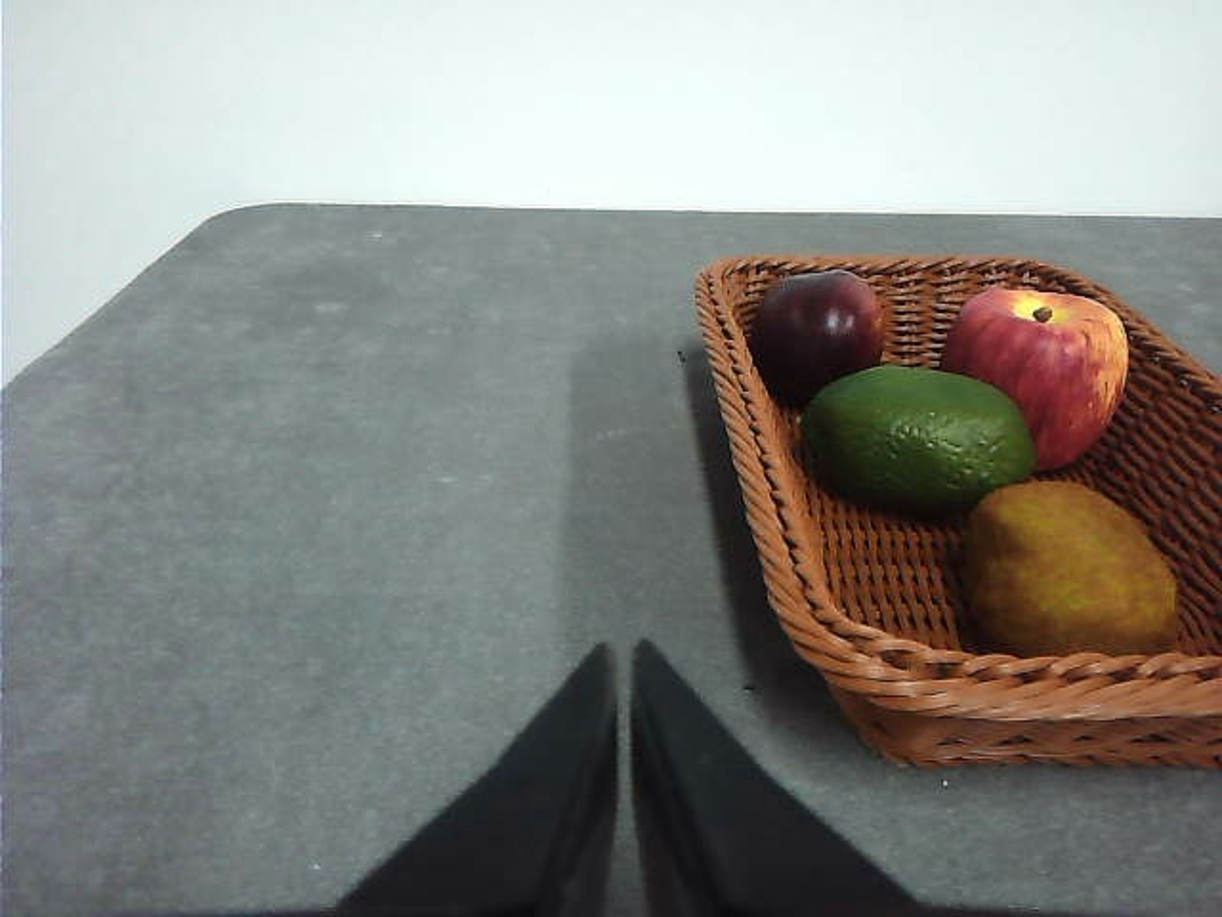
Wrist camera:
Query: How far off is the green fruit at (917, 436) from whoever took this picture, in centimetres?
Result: Close to 31.6 centimetres.
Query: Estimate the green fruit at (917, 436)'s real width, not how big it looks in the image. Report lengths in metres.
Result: Best guess: 0.055 metres.
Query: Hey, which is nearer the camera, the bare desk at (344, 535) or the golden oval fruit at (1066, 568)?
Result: The golden oval fruit is the nearer one.
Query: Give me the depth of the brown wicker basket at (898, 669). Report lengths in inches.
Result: Roughly 8.5 inches from the viewpoint.
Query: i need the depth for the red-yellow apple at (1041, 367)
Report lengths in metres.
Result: 0.337 metres or so.
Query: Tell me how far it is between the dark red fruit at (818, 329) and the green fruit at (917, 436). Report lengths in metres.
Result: ~0.087 metres
